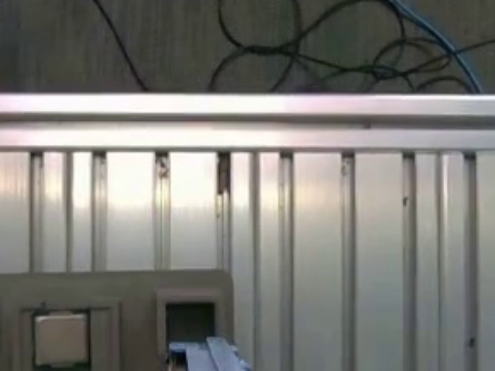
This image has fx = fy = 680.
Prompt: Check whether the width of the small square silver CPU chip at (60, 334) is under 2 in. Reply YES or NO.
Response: YES.

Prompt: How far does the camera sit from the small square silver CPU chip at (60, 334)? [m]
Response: 0.415 m or so.

